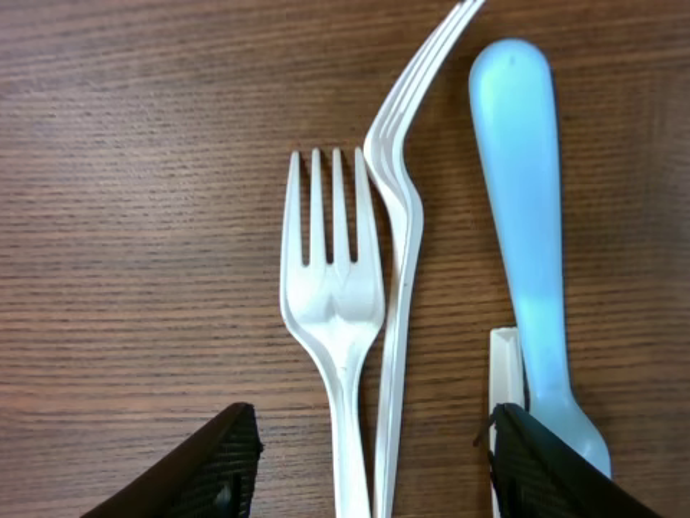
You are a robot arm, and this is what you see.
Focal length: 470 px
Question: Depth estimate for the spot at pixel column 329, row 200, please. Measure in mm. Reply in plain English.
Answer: Roughly 135 mm from the viewpoint.

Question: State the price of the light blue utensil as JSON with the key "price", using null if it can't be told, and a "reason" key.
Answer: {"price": null, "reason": "The price can't be told from the photo."}

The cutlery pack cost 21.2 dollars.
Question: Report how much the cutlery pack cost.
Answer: The cutlery pack cost 21.2 dollars.

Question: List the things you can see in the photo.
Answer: White forks, light blue utensil, white strip, black gripper fingers, wood-grain surface

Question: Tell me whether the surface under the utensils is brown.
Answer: Yes, it's brown.

